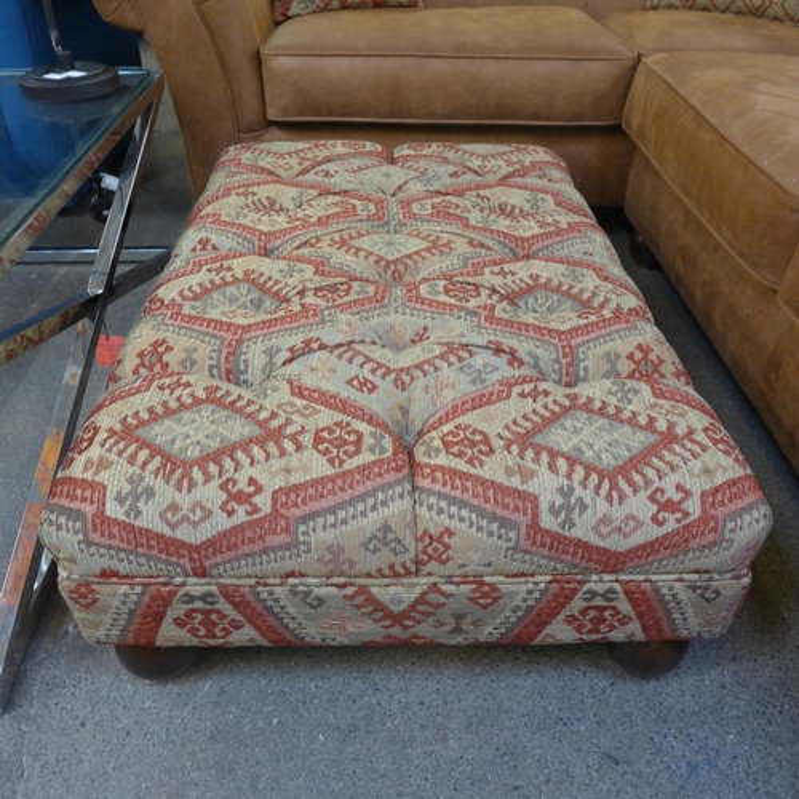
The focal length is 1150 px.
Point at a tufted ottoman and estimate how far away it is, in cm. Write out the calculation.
Location: (400, 424)
Opposite edges: (93, 417), (732, 443)
Apparent span = √((732 - 93)² + (443 - 417)²) = 640 px
Actual span ≈ 67.2 cm
Distance = focal length × actual span / apparent span = 1150 × 67.2 / 640 = 120.8 cm
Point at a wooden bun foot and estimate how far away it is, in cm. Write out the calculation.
Location: (159, 660)
Opposite edges: (120, 660), (198, 660)
Apparent span = 198 - 120 = 78 px
Actual span ≈ 8.7 cm
Distance = focal length × actual span / apparent span = 1150 × 8.7 / 78 = 128.3 cm
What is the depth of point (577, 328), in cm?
134.1
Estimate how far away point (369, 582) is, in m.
1.172
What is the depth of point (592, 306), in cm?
140.7
